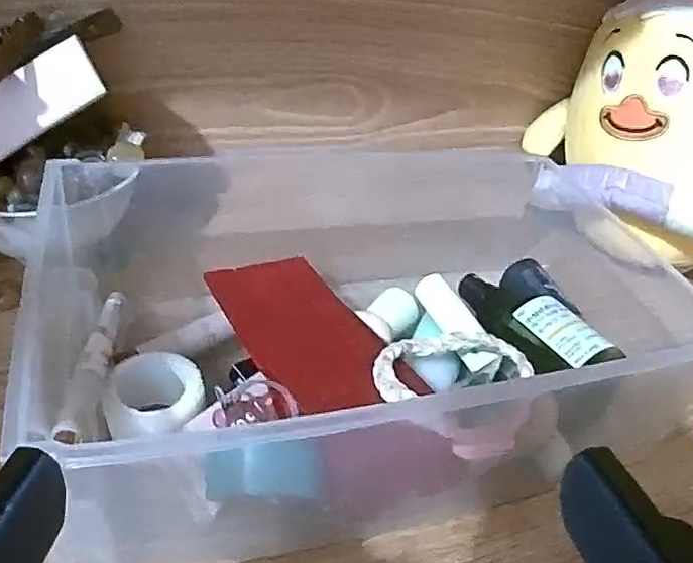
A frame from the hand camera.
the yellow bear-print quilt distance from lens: not in this picture
the tape roll camera range: 0.224 metres
depth to the red card at (289, 328): 0.254 metres
